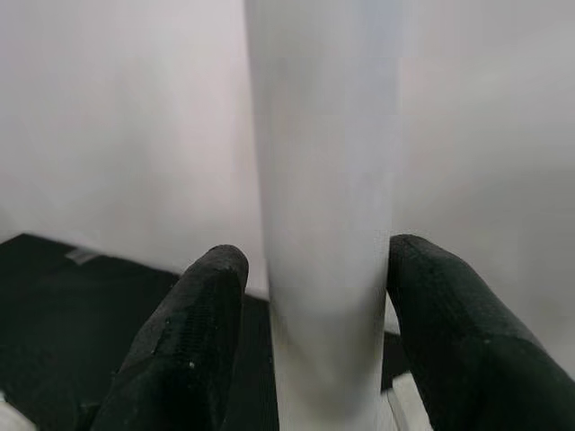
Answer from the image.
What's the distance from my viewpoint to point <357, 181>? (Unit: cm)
7.5 cm.

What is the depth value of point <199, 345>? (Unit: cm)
6.2 cm.

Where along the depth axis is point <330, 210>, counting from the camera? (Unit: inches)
3.0 in.

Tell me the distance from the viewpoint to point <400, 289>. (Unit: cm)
8.2 cm.

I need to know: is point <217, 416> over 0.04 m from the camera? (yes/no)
Yes.

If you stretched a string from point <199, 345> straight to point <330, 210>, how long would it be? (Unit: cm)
3.6 cm.

